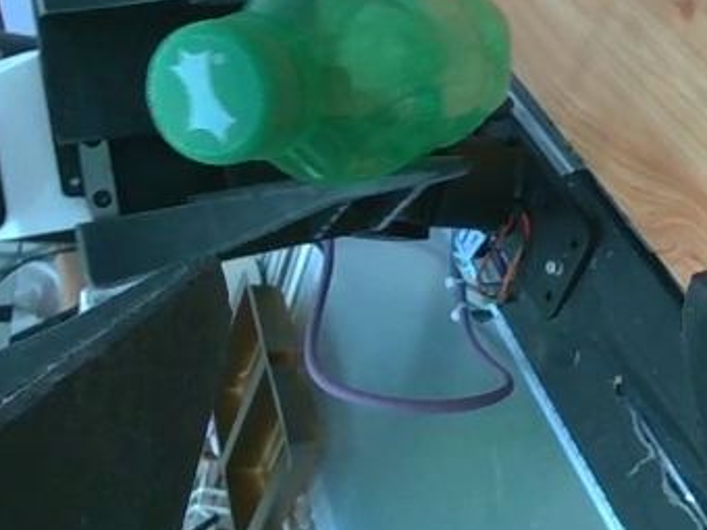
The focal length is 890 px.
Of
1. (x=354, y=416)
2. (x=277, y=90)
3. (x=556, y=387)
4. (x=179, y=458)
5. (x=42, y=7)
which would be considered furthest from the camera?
(x=354, y=416)

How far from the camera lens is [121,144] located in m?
0.303

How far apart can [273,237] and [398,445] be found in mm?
472

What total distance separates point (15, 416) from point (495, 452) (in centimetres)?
53.8

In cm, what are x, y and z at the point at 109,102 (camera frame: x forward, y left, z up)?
(29.5, 7.7, 5.2)

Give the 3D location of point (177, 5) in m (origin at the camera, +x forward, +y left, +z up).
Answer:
(0.285, 0.055, 0.082)

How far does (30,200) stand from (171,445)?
0.194 meters

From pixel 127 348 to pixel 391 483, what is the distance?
66.2 cm

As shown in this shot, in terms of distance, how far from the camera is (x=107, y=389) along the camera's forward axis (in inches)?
4.31

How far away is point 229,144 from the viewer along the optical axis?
0.606 ft

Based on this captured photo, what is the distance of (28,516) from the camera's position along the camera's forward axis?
94mm

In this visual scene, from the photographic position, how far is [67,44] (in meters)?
0.289

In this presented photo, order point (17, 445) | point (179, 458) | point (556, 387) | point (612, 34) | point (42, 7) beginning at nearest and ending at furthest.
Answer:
point (17, 445) → point (179, 458) → point (42, 7) → point (612, 34) → point (556, 387)

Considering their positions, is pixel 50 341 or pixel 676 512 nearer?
pixel 50 341

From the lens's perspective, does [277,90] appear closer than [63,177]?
Yes

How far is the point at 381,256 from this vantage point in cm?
79.3

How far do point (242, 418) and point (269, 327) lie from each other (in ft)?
0.351

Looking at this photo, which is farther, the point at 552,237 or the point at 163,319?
the point at 552,237

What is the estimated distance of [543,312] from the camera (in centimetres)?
54.7

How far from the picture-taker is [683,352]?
440 mm

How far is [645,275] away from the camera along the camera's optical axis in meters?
0.466

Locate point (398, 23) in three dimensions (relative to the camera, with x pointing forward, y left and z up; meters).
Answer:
(0.219, -0.011, 0.060)

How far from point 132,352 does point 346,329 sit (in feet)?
2.461
